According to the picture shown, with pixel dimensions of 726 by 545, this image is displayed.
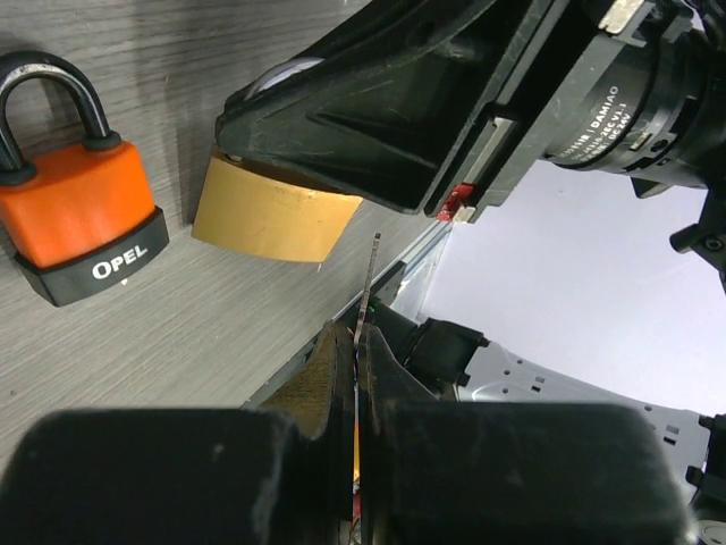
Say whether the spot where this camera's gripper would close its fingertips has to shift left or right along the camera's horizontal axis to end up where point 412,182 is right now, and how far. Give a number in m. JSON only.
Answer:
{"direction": "right", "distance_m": 0.022}

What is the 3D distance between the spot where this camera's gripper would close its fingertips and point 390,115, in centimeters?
7.4

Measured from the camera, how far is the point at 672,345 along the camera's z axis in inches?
25.78

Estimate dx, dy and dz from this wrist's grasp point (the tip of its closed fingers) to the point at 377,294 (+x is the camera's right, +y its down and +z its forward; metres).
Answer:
(0.019, 0.005, 0.374)

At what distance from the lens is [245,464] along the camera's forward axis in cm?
3.2

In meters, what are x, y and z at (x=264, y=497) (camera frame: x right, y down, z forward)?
(-0.007, 0.017, 0.033)

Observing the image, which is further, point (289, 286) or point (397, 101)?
point (289, 286)

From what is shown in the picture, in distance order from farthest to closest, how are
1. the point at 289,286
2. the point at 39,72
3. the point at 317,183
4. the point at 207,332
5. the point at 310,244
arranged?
the point at 289,286
the point at 207,332
the point at 310,244
the point at 317,183
the point at 39,72

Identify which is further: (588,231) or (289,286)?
(588,231)

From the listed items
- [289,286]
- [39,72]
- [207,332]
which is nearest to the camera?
[39,72]

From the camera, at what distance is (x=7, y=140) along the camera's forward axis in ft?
0.378

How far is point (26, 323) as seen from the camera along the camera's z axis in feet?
0.523

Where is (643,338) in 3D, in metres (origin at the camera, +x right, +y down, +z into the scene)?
(0.428, 0.098, 0.675)

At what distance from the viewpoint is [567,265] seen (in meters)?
0.683

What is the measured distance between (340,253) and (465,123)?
0.838ft

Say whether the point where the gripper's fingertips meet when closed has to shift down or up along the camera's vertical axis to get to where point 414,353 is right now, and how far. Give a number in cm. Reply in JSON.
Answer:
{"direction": "down", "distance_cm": 6.5}

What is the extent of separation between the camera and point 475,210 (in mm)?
176

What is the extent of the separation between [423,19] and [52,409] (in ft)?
0.691

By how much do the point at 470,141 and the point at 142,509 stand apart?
5.60 inches

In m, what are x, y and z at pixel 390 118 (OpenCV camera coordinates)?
(0.009, -0.053, 0.152)

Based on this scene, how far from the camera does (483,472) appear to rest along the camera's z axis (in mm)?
31

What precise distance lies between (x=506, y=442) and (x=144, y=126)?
17.2 centimetres

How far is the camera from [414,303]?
2.610ft

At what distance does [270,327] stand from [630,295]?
560mm

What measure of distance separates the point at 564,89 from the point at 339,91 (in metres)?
0.068

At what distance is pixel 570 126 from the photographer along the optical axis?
0.154 m

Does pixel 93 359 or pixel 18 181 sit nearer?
pixel 18 181
